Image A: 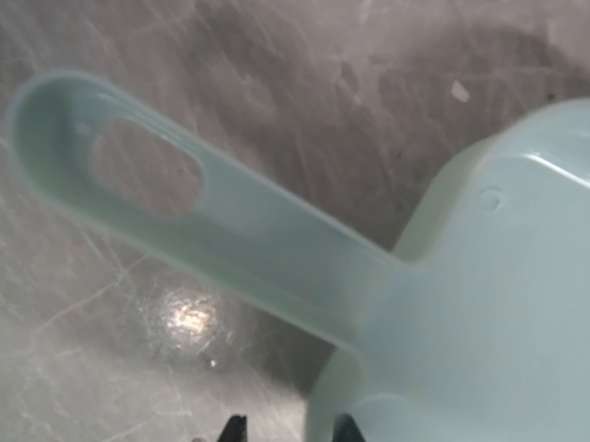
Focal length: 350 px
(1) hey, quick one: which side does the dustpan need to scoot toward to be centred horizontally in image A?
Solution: left
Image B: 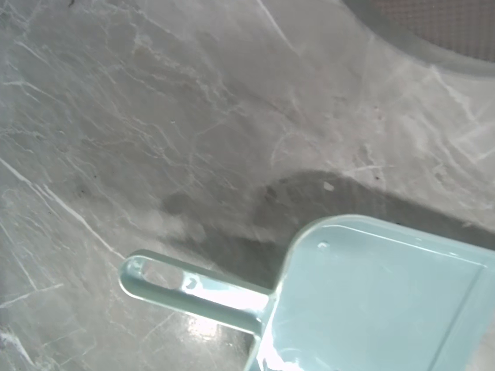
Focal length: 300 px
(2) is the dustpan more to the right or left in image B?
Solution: right
